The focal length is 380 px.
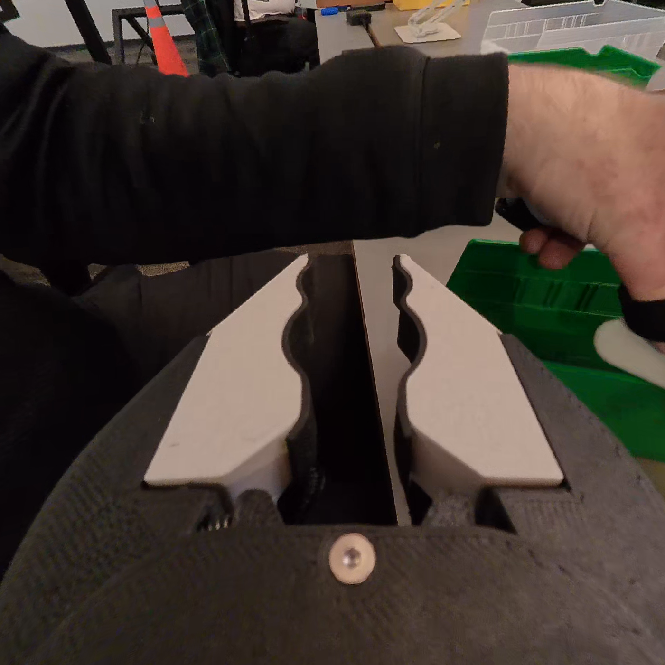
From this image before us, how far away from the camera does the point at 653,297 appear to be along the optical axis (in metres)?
0.154

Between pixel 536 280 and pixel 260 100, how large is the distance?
8.57 inches

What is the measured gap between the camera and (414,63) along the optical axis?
5.87 inches

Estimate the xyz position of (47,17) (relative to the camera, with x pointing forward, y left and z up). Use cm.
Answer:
(385.2, 296.0, 330.7)

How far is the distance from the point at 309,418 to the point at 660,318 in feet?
0.552

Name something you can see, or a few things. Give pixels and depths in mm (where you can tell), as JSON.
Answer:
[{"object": "clear plastic bin", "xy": [582, 28]}, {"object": "orange cone", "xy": [163, 36], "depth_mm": 2798}]

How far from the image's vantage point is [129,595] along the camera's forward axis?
0.051 meters

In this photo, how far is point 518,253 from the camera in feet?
0.823

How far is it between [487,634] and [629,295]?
0.173 metres

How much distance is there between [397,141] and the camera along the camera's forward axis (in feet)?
0.513

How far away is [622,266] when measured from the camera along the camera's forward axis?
157 millimetres

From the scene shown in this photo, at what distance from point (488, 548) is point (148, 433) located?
59 mm

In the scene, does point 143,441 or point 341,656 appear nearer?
point 341,656

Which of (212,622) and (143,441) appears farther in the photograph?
(143,441)

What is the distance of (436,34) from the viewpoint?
40.40 inches

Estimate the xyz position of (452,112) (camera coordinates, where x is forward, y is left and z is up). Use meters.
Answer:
(0.147, -0.050, 0.093)

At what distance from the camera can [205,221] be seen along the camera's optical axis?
0.205m
